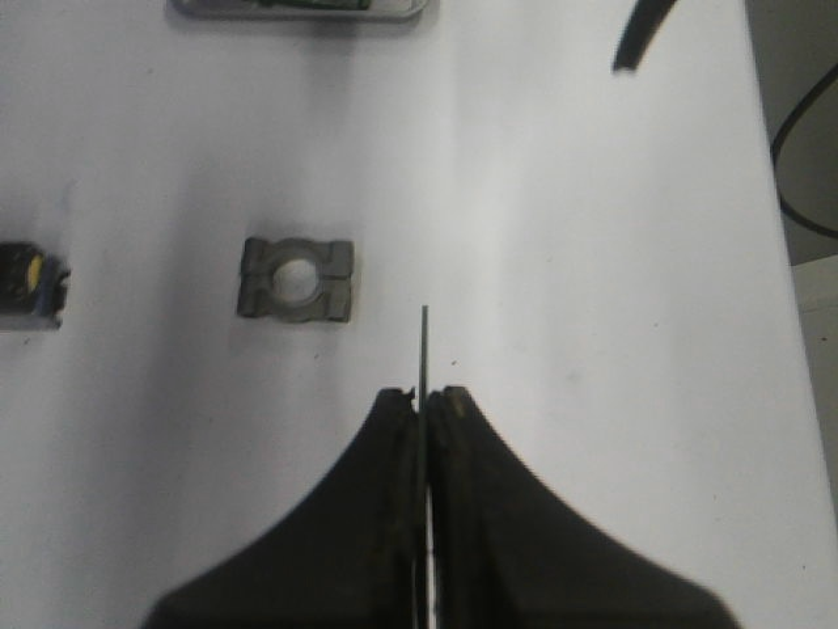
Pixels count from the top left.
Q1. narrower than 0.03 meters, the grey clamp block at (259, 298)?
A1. No

